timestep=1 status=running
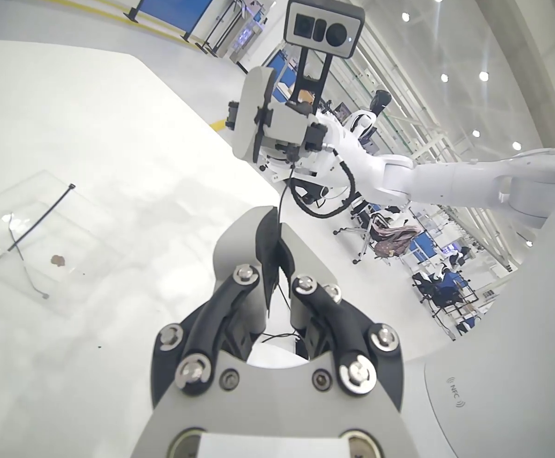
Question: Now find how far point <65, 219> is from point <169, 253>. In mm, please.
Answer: They're about 124 mm apart.

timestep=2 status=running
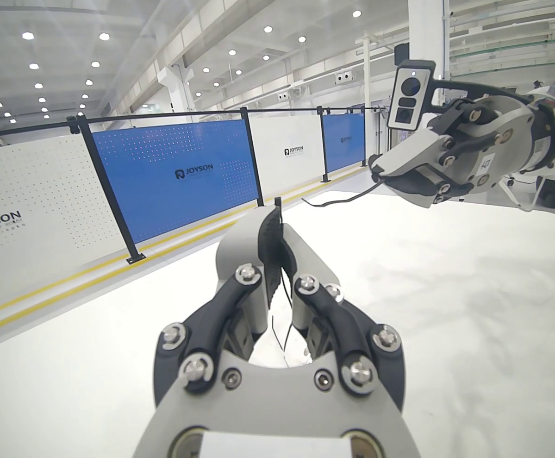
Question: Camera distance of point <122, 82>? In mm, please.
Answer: 4700 mm.

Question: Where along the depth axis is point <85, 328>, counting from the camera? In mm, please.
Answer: About 315 mm from the camera.

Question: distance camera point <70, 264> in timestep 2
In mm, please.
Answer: It's about 1572 mm away.

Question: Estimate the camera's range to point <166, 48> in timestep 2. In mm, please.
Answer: It's roughly 4186 mm from the lens.

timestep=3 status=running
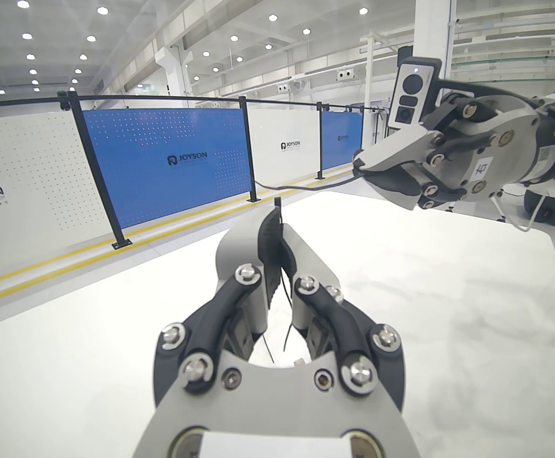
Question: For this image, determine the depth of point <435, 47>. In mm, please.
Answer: Looks like 3396 mm.

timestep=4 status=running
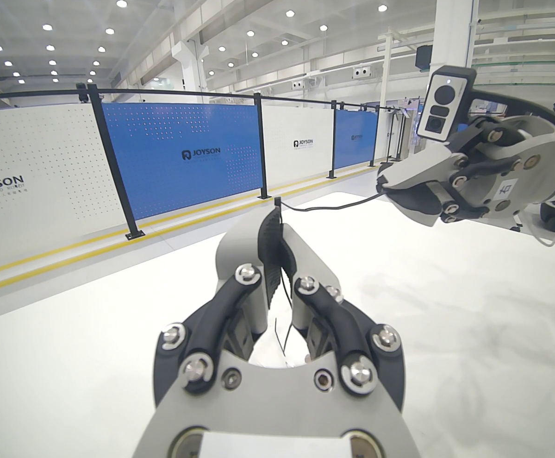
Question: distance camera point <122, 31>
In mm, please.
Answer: Somewhere near 3979 mm.

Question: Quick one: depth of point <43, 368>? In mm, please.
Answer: Somewhere near 233 mm.

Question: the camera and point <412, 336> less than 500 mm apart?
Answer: yes

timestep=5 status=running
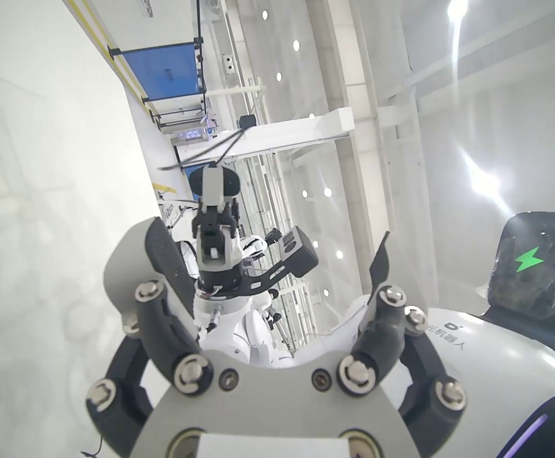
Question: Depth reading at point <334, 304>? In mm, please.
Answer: I'd estimate 6383 mm.

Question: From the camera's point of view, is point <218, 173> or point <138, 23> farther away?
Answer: I'd go with point <138, 23>.

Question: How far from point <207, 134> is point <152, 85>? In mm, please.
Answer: About 1611 mm, straight-line.

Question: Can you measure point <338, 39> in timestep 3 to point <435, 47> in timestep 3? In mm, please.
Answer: I'd say 2148 mm.

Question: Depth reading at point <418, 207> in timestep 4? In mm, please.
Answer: Maybe 187 mm.

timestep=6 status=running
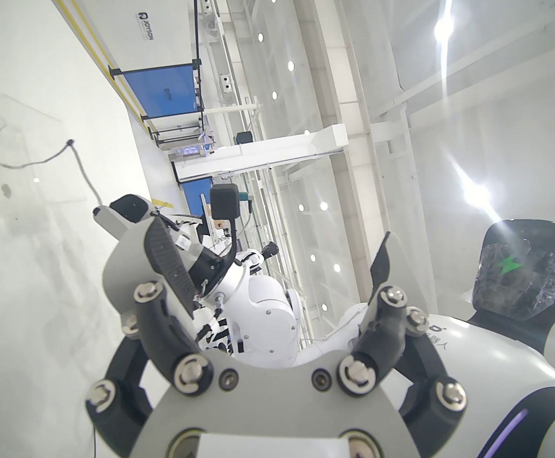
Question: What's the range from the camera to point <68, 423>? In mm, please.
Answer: Maybe 180 mm.

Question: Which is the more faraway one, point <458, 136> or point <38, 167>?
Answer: I think point <458, 136>.

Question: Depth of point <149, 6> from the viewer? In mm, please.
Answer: Its depth is about 1891 mm.

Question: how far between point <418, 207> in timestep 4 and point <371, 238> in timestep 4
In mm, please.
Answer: Straight line: 311 mm.

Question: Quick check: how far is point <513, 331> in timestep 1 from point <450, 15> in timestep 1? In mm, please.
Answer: approx 5451 mm

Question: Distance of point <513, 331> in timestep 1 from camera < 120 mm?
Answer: no

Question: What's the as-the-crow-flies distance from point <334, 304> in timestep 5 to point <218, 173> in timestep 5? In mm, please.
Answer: ~6743 mm

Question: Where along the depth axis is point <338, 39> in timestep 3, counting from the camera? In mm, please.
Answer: It's roughly 4646 mm from the lens.

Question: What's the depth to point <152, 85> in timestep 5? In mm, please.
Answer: 3407 mm from the camera.

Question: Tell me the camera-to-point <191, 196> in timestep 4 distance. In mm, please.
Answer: 2146 mm, roughly.

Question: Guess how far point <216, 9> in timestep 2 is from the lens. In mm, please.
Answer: The camera is 3654 mm from point <216, 9> in timestep 2.

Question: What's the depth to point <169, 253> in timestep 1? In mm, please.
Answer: Somewhere near 315 mm.

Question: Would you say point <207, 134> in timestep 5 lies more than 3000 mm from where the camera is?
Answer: yes

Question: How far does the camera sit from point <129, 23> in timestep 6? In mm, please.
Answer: Roughly 2021 mm from the viewpoint.

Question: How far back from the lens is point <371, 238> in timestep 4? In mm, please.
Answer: Its depth is about 484 mm.

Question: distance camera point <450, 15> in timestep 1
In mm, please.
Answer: It's about 3221 mm away.

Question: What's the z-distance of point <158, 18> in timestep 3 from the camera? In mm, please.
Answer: Somewhere near 3687 mm.

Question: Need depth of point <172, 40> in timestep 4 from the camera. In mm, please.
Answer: Estimated at 4246 mm.

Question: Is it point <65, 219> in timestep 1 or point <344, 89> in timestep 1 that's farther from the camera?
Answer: Point <344, 89> in timestep 1 is further away.

